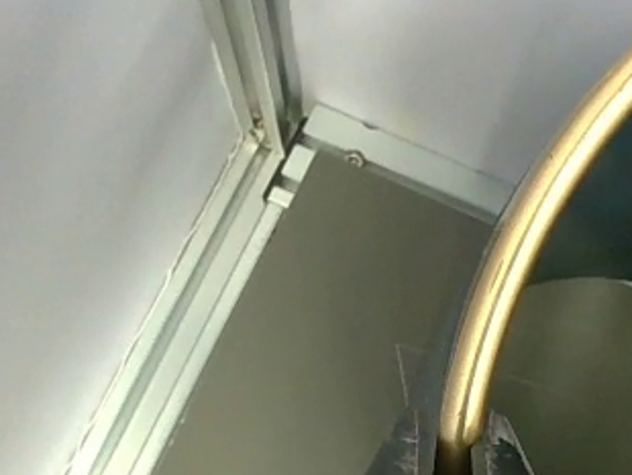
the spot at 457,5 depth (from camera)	35.5 centimeters
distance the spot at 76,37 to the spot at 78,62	1.0 centimeters
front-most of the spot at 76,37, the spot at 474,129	the spot at 76,37
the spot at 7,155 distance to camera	29.6 centimeters
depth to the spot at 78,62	31.5 centimeters
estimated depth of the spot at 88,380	42.6 centimeters
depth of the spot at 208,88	42.4 centimeters
